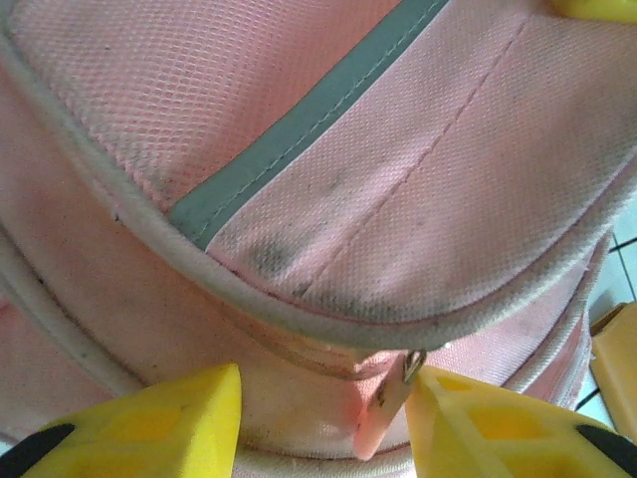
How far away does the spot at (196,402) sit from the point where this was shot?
~6.8 cm
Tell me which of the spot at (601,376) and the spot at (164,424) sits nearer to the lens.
The spot at (164,424)
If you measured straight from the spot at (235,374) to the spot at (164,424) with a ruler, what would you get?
~2.0 cm
